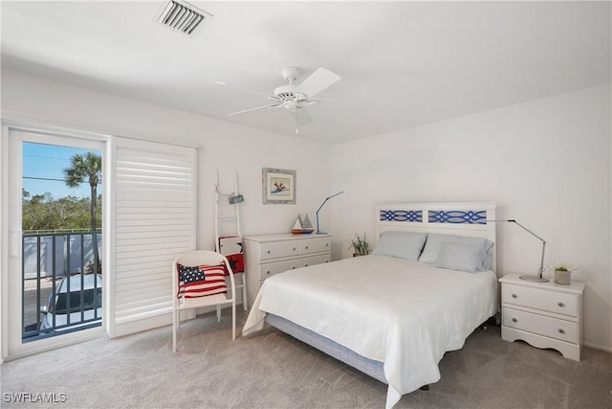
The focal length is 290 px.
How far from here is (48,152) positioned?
2.79 meters

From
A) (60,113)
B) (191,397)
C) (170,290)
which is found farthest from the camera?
(170,290)

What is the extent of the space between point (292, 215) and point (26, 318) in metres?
3.18

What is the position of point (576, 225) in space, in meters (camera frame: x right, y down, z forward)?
(2.63, 0.20, 2.85)

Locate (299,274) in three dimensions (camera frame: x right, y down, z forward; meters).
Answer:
(-0.06, 0.68, 2.87)

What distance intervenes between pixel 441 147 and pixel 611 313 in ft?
7.60

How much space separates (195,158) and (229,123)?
730 millimetres

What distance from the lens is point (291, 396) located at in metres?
2.04

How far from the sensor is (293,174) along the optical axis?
463 cm

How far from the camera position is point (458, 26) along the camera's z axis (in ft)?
6.04

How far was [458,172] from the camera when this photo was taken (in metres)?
3.68

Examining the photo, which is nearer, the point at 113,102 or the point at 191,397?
the point at 191,397

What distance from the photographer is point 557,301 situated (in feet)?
8.42

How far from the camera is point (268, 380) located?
2.21 m

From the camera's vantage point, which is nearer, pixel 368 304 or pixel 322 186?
pixel 368 304

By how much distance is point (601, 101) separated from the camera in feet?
8.96

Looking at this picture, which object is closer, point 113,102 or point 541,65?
point 541,65

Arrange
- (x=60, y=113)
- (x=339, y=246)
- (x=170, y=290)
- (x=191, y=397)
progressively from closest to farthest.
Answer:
(x=191, y=397)
(x=60, y=113)
(x=170, y=290)
(x=339, y=246)

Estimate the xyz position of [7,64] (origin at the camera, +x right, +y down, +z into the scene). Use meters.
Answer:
(-2.39, -1.12, 2.34)

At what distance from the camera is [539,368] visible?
2361mm

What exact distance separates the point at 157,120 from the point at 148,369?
2.47m

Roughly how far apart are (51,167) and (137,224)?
922mm

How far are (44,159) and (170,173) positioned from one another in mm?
1093
